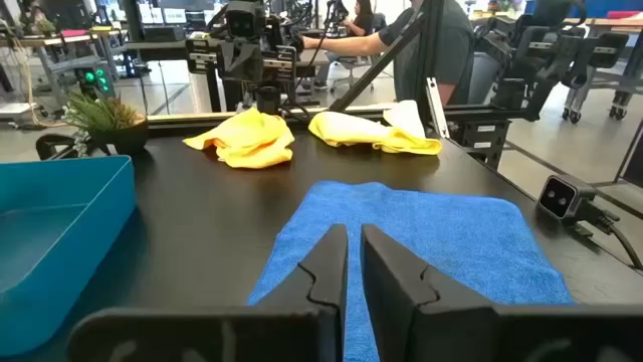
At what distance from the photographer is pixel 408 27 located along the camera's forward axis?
2.258 feet

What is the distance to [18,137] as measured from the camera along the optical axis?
3.19 metres

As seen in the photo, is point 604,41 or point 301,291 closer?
point 301,291

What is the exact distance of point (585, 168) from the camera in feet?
8.21

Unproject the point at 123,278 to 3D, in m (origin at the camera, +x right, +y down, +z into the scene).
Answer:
(-0.206, 0.096, 0.330)

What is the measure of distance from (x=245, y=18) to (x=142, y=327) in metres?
0.56

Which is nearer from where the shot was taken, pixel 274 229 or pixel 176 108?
pixel 274 229

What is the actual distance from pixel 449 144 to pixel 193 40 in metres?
0.50

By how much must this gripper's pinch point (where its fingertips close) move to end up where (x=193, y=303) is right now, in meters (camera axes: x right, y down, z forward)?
(-0.131, 0.091, 0.190)

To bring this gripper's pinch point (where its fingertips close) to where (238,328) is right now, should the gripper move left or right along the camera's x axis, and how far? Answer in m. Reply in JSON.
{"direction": "left", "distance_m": 0.020}

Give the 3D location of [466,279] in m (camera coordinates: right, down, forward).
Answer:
(0.139, 0.092, 0.315)

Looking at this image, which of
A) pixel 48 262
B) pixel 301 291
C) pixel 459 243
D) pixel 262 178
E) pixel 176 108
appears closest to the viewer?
pixel 301 291

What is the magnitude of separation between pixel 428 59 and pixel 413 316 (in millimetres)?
753

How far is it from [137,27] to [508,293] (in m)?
1.48

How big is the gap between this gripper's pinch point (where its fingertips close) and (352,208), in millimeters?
326

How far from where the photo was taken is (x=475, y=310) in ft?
0.13

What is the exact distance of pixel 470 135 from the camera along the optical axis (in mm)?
819

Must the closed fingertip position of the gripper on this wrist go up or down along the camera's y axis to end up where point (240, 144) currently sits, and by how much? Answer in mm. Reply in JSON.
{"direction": "up", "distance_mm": 91}

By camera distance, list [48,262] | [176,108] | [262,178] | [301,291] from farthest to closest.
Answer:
[176,108] > [262,178] > [48,262] > [301,291]

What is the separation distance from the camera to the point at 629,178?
238.7 centimetres

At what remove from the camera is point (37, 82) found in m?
3.73

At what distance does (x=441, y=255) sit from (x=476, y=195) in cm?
16.2

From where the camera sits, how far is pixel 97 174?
43.8 centimetres

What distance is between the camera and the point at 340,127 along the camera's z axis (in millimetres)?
635

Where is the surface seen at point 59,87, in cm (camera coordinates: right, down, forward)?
(-305.5, -111.6, 371.5)

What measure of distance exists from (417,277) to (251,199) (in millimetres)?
416

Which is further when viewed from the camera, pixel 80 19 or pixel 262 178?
pixel 80 19
